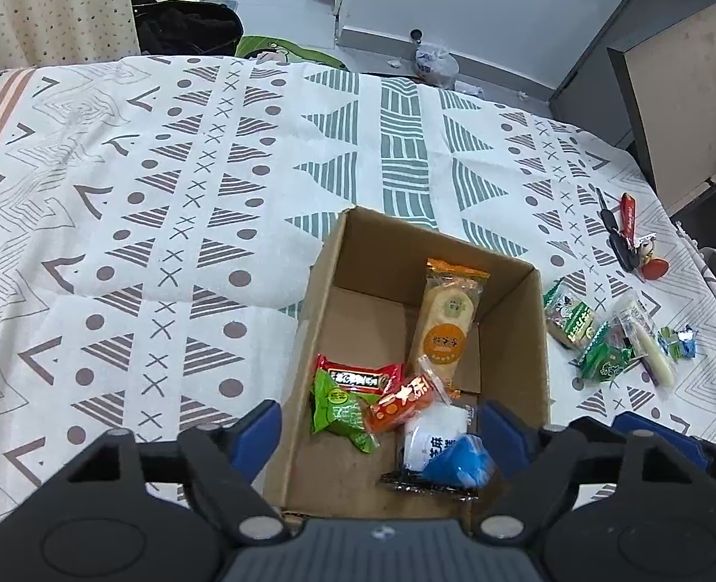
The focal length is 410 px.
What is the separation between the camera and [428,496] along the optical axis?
0.924ft

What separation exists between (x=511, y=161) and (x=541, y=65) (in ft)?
4.24

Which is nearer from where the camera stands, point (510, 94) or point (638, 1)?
point (638, 1)

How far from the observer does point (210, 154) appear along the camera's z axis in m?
0.41

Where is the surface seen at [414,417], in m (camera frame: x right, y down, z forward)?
(0.040, 0.091, 0.285)

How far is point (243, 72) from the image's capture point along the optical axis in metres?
0.47

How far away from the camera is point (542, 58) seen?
1358mm

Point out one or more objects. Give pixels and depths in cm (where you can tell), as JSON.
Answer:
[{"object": "orange cracker pack", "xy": [450, 327], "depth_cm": 29.8}, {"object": "open cardboard box", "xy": [537, 338], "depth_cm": 27.1}, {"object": "bedspread", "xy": [166, 216], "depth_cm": 35.8}, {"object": "red tag", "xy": [627, 213], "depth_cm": 50.1}, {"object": "orange-red packet", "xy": [403, 402], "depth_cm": 27.7}, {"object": "white-and-blue packet", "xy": [445, 446]}]

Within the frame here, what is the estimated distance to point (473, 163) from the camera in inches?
18.58

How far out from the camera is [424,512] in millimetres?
276

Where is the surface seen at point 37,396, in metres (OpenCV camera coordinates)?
(-0.260, 0.080, 0.249)

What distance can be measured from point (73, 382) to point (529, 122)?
25.50 inches

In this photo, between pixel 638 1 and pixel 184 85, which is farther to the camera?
pixel 638 1

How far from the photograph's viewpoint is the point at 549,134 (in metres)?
0.54

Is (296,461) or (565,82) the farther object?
(565,82)

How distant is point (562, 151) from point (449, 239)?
1.231ft

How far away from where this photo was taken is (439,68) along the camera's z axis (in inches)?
50.37

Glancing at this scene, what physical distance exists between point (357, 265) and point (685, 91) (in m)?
0.60
